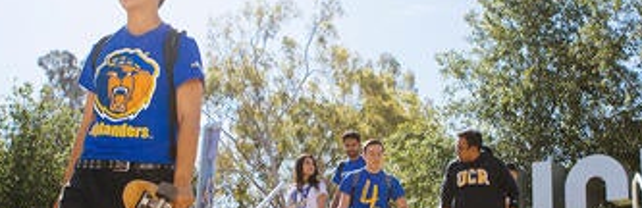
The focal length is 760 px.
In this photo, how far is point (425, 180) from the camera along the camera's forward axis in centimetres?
2748

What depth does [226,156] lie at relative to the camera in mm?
31720

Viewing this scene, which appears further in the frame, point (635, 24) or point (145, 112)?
point (635, 24)

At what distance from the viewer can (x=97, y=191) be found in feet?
9.26

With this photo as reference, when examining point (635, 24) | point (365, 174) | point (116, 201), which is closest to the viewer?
point (116, 201)

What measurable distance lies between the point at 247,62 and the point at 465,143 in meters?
25.2

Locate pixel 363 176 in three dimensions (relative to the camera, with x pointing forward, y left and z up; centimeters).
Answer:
(694, -39, -66)

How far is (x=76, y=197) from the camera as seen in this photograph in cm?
288

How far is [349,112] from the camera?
30.8m

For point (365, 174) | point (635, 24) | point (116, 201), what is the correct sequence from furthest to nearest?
point (635, 24) → point (365, 174) → point (116, 201)

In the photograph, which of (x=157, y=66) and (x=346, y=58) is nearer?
(x=157, y=66)

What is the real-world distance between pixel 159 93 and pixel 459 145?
13.0ft

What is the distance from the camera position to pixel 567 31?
2832 cm

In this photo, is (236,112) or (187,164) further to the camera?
(236,112)

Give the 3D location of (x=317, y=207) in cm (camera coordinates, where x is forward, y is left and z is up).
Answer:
(769, 4, -104)

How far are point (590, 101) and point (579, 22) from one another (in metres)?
3.35

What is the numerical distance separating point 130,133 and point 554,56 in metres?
26.3

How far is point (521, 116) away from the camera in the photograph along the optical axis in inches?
1051

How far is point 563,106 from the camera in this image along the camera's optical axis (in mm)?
26716

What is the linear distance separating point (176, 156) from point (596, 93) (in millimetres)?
26246

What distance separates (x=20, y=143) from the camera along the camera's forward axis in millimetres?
31997

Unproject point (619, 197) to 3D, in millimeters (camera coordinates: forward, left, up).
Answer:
(17859, -7182, -2249)

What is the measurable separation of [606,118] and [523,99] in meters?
2.97
